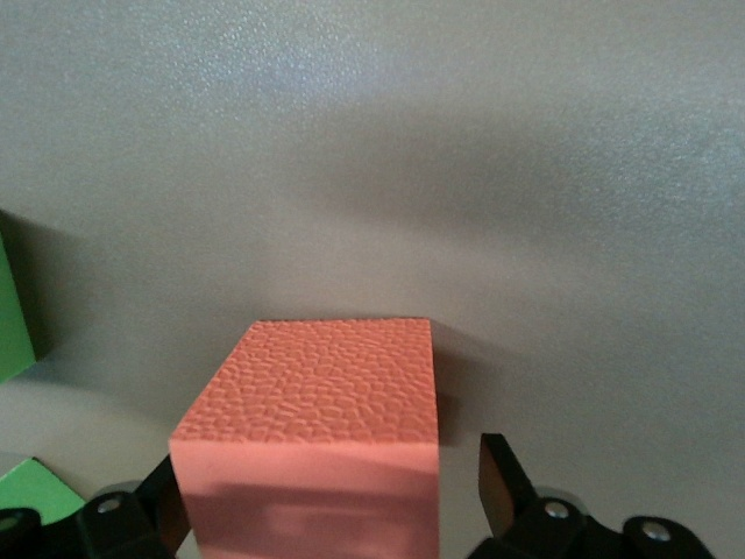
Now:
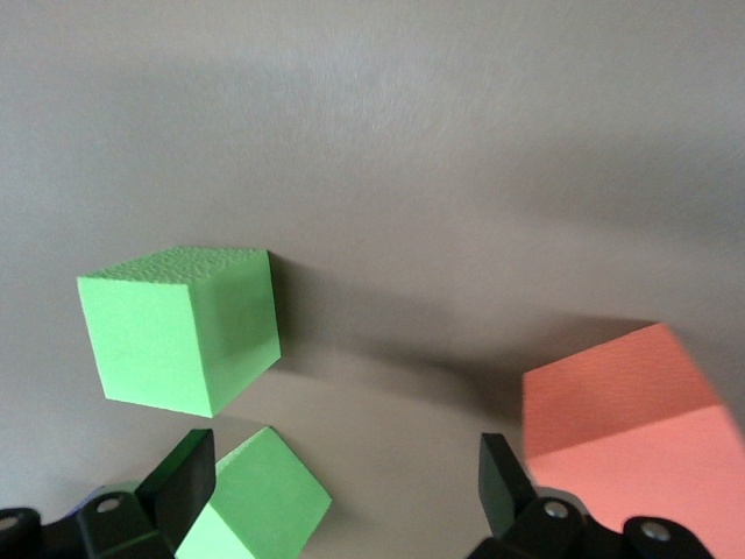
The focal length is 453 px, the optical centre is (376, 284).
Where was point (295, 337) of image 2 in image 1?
[54, 332]
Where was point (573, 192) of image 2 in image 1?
[419, 131]
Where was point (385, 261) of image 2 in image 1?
[172, 224]
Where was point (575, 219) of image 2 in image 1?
[422, 168]
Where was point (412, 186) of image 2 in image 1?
[201, 114]
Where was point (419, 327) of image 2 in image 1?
[226, 316]
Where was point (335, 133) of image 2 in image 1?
[75, 21]
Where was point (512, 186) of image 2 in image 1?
[340, 119]
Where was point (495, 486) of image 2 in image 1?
on the gripper
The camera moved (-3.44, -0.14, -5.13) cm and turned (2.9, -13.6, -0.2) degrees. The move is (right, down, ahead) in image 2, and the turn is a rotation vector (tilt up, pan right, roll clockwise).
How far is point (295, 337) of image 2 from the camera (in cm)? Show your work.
Match in image 1: (54, 332)
Lens distortion: small
Without the rotation = (54, 332) rotated by (-2.9, 13.6, 0.2) degrees = (193, 347)
Parallax in x = 193 − 295 = -102 px
Pixels from centre = 193 − 376 = -183 px
Depth = (focal length × move right − pixels from centre × move ahead) / parallax = (453 × (-3.44) − (-183) × (-5.13)) / (-102) = (-1558.32 − 938.79) / (-102) = -2497.11 / (-102) = 24.5 cm
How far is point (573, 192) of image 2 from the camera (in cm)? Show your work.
Match in image 1: (419, 131)
Lens distortion: small
Without the rotation = (419, 131) rotated by (-2.9, 13.6, 0.2) degrees = (531, 149)
Parallax in y = 149 − 192 = -43 px
Pixels from centre = 149 − 284 = -135 px
Depth = (focal length × move down − pixels from centre × move ahead) / parallax = (453 × (-0.14) − (-135) × (-5.13)) / (-43) = (-63.42 − 692.55) / (-43) = -755.97 / (-43) = 17.6 cm
